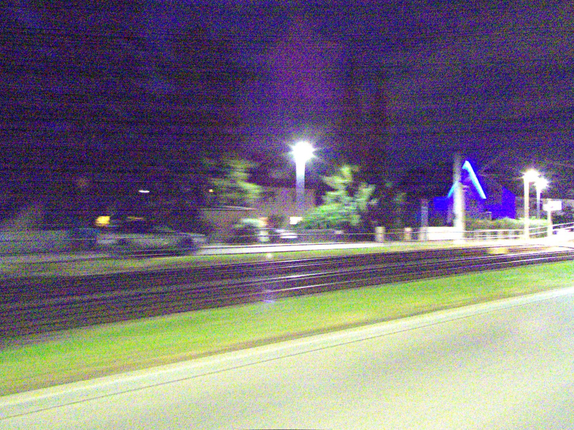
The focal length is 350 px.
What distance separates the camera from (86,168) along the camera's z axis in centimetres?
1720

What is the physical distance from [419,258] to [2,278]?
13.4 meters

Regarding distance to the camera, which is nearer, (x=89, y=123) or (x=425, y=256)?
(x=425, y=256)

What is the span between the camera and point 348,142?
27297 millimetres

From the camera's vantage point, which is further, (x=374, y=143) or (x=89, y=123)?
(x=374, y=143)

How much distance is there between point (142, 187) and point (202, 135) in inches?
186

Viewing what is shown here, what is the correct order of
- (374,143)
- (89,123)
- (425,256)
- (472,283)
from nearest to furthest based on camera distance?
(472,283)
(425,256)
(89,123)
(374,143)

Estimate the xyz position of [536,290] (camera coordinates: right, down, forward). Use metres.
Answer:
(4.79, 1.40, 6.79)

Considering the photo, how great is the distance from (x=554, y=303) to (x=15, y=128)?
22.0 m

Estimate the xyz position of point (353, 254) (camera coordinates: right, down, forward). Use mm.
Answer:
(2704, 1543, 14351)

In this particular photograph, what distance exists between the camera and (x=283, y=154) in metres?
45.3

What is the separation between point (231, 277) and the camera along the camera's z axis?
1017cm

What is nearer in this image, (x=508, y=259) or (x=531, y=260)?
(x=531, y=260)

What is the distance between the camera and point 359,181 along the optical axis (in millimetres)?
26975

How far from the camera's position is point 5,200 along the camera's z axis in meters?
19.1

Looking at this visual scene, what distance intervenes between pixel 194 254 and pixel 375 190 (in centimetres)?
1799

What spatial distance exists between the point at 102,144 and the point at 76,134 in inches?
76.6

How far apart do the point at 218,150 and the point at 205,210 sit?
3771 mm

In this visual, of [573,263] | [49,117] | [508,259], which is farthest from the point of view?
[49,117]

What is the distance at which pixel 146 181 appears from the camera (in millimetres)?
21944

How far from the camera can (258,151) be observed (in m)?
44.0

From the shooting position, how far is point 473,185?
6117 cm

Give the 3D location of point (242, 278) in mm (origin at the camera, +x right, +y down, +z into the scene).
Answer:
(-1202, 1646, 9464)
